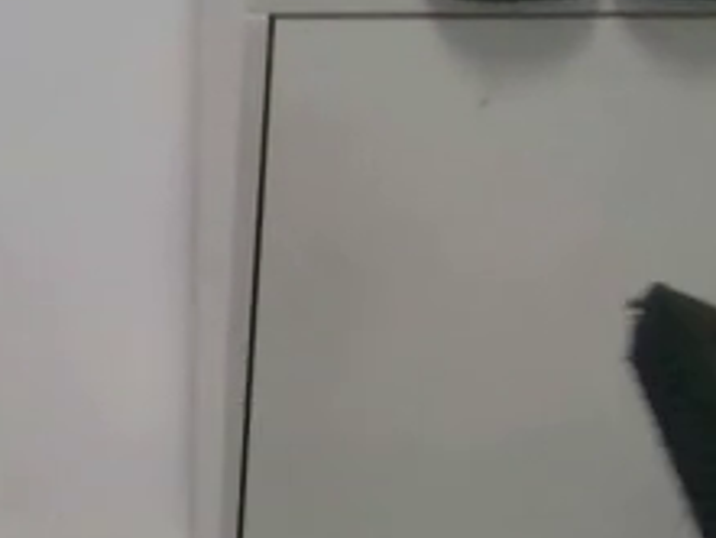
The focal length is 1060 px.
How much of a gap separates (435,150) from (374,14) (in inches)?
2.71

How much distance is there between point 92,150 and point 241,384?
0.307 meters

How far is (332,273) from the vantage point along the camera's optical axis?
0.489m

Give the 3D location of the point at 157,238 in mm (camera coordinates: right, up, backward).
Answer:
(-158, 24, -807)

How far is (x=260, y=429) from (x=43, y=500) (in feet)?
1.643

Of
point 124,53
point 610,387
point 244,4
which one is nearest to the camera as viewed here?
point 244,4

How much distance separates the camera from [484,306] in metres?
0.521

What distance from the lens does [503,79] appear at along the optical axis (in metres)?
0.448

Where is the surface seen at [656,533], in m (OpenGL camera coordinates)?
(0.175, -0.160, -0.662)

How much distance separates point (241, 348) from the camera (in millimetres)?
504

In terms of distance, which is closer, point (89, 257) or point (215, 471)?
point (215, 471)

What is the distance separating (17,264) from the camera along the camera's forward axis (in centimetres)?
79.5

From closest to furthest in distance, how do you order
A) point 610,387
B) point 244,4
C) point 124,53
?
point 244,4 → point 610,387 → point 124,53

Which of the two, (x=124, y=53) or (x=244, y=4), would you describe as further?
(x=124, y=53)

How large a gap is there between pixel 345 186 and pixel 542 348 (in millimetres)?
149

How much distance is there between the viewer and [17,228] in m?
0.778

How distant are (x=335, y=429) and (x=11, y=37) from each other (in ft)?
1.174

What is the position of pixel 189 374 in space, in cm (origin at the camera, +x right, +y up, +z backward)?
(-14.7, -8.9, -88.6)

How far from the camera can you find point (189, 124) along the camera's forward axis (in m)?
0.756

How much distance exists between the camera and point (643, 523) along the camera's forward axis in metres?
0.653

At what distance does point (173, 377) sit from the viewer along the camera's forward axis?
89.2 cm

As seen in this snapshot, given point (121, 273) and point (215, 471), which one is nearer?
point (215, 471)

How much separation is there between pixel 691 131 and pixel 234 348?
0.222 meters
